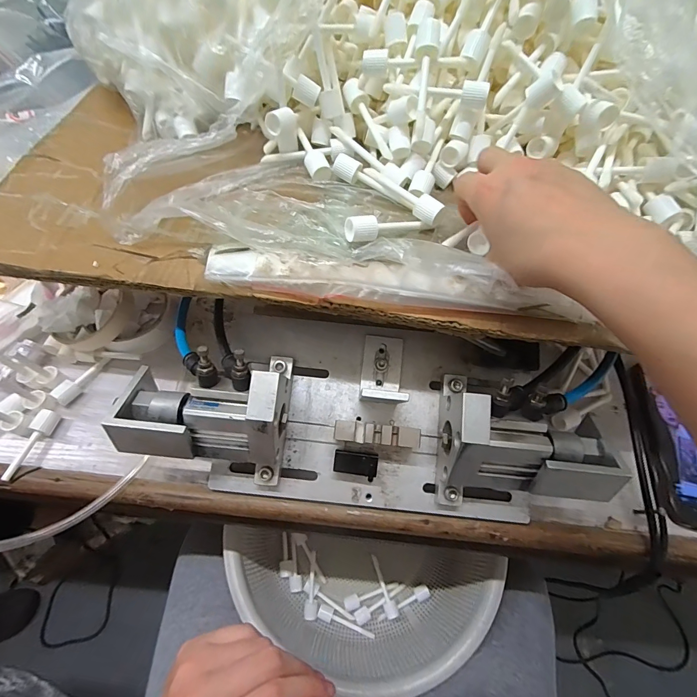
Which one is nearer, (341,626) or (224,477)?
(224,477)

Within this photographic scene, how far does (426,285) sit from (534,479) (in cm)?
16.9

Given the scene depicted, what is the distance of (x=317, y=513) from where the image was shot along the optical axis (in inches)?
12.44

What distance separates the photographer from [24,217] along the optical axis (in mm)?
291

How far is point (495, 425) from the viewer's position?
0.270m

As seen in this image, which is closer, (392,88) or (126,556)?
(392,88)

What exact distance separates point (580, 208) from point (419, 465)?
0.747 feet

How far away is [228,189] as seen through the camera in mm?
309

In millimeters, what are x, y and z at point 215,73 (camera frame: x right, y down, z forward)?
(-114, -236, 310)

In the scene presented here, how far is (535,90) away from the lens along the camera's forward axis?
0.275m

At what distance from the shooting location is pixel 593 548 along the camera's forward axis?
31.3 centimetres

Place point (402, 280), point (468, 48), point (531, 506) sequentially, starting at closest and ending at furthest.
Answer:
1. point (402, 280)
2. point (468, 48)
3. point (531, 506)

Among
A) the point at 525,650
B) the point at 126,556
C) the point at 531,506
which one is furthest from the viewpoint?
the point at 126,556

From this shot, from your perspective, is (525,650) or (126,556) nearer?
(525,650)

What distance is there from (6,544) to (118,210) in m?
0.277

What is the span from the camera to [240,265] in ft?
0.847

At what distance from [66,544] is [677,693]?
4.845 feet

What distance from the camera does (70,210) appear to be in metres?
0.298

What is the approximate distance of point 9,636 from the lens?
0.820 meters

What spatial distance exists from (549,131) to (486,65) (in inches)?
2.93

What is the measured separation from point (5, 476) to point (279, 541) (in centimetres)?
35.2

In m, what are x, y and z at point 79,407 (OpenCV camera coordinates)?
(-0.271, 0.059, 0.365)

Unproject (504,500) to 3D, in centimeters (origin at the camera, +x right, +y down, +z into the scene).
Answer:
(13.6, 13.3, 31.7)
